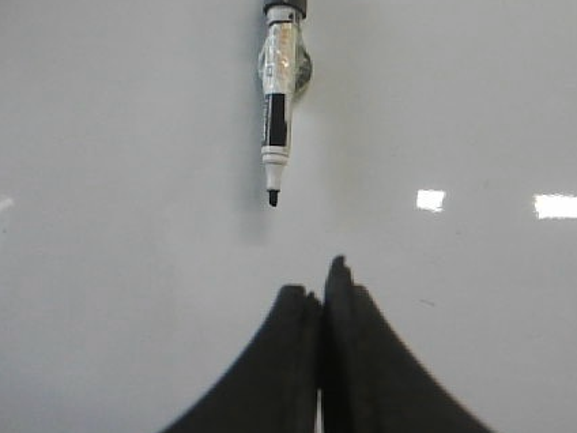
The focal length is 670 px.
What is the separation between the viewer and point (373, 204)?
0.36 metres

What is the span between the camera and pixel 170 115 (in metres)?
0.38

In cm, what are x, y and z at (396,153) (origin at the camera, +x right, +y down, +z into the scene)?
(6.0, -3.5, 36.4)

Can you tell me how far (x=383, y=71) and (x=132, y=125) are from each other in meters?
0.14

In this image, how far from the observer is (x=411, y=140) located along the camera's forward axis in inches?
14.30

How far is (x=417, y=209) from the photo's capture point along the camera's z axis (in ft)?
1.18

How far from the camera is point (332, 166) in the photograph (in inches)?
14.45

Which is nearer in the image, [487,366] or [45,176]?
[487,366]

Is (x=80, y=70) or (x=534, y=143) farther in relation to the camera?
(x=80, y=70)

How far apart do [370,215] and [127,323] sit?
14.5cm

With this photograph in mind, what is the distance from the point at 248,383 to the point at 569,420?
306 millimetres

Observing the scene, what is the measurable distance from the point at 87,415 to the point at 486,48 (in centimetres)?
29.4

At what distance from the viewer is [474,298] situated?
352 mm

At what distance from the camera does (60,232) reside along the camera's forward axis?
1.248 ft

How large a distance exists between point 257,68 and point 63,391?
0.672 ft

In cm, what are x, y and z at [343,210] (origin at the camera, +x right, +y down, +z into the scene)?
(3.0, -0.3, 36.4)

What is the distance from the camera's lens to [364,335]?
4.03 inches

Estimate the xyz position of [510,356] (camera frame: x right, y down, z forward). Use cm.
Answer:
(11.6, 7.3, 34.8)

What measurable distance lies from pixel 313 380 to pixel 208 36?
12.38 inches

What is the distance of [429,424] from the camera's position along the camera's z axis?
77mm

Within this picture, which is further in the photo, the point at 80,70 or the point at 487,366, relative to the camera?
the point at 80,70
